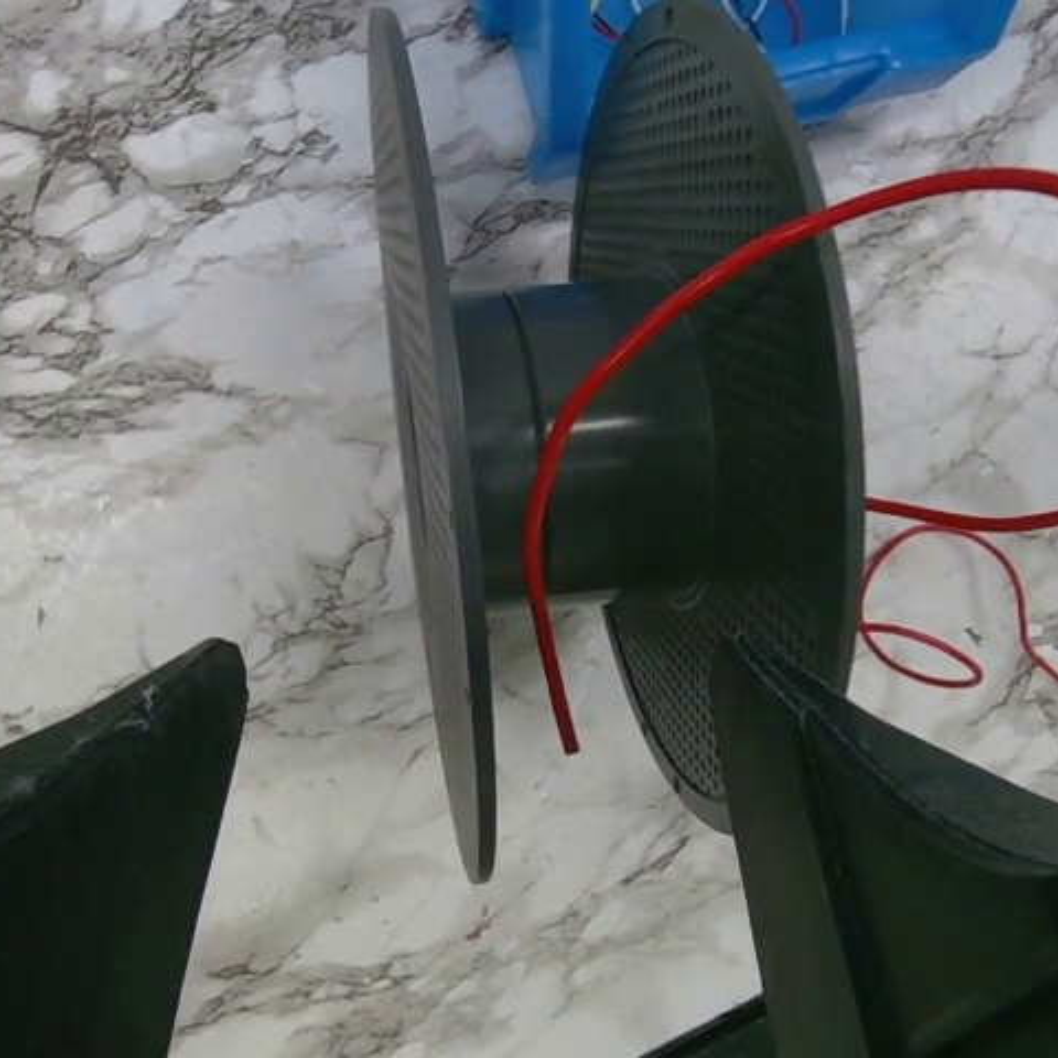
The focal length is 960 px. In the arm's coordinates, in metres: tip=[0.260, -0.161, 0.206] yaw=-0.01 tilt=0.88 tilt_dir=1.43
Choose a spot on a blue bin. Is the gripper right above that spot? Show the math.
Blue bin: pixel (880, 49)
Spot straight below the gripper: (482, 660)
Gap right in the image ≈ 0.140 m
Gap up in the image ≈ 0.172 m
Image right, in the arm's axes = (cos(yaw), sin(yaw)) = (cos(-0.01), sin(-0.01)) = (1.000, -0.010)
Image up, in the arm's axes = (-sin(yaw), cos(yaw)) = (0.010, 1.000)
Move = gap right × image right + gap up × image up = 0.140 × (1.000, -0.010) + 0.172 × (0.010, 1.000) = (0.142, 0.171) m
Goal = tip + move = (0.260, -0.161) + (0.142, 0.171) = (0.402, 0.010) m
Distance to move = √(0.142² + 0.171²) = 0.222 m
Lined up (within 0.02 m)? 0.222 ≥ 0.02, so no
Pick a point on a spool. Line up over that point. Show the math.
Spool: pixel (704, 523)
Spot straight below the gripper: (482, 660)
Gap right in the image ≈ 0.057 m
Gap up in the image ≈ 0.023 m
Image right, in the arm's axes = (cos(yaw), sin(yaw)) = (cos(-0.01), sin(-0.01)) = (1.000, -0.010)
Image up, in the arm's axes = (-sin(yaw), cos(yaw)) = (0.010, 1.000)
Move = gap right × image right + gap up × image up = 0.057 × (1.000, -0.010) + 0.023 × (0.010, 1.000) = (0.057, 0.022) m
Goal = tip + move = (0.260, -0.161) + (0.057, 0.022) = (0.317, -0.139) m
Distance to move = √(0.057² + 0.022²) = 0.061 m
Lined up before the move (within 0.02 m)? 0.061 ≥ 0.02, so no
